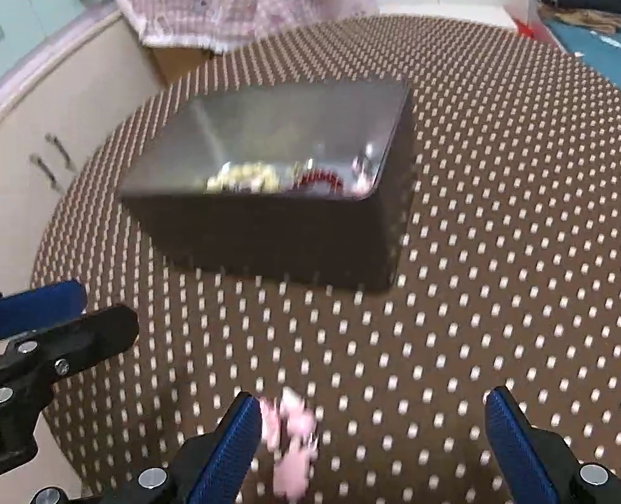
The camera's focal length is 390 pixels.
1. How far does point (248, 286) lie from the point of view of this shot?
0.218 meters
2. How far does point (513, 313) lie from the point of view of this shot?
0.168 meters
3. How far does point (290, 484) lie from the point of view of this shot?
0.142 meters
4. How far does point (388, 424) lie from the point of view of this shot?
0.153 meters
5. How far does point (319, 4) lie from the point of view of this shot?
1.026 meters
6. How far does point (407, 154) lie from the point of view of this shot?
0.196 meters
